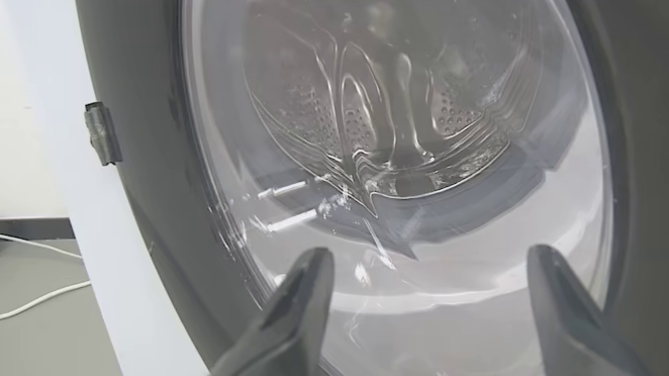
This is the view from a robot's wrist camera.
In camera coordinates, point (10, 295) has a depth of 1046 millimeters.
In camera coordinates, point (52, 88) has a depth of 447 millimeters.
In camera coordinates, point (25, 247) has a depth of 1202 millimeters.
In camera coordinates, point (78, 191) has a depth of 487 millimeters.
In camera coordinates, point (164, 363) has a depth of 574 millimeters.
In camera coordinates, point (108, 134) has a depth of 421 millimeters.
